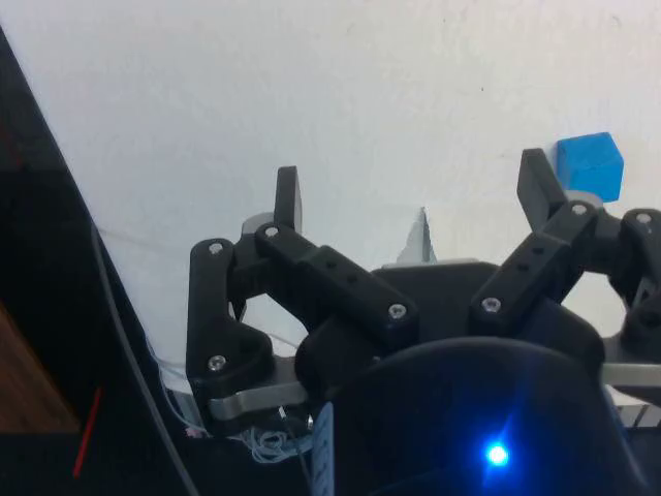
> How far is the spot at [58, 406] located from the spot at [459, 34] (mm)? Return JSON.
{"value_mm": 901}
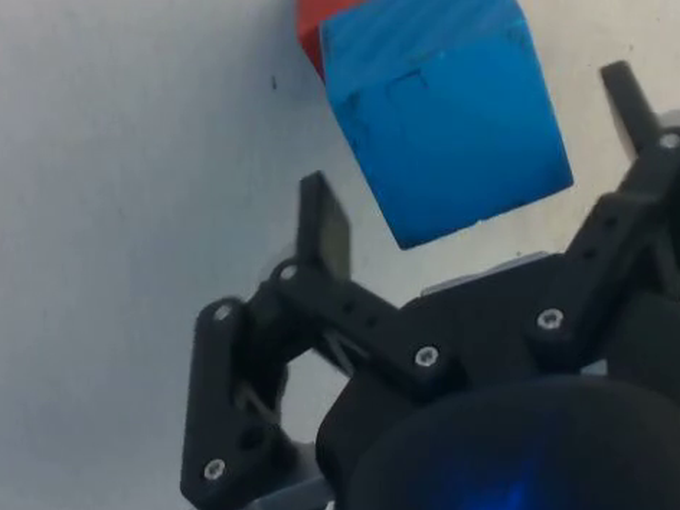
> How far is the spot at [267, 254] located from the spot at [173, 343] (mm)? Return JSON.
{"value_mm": 64}
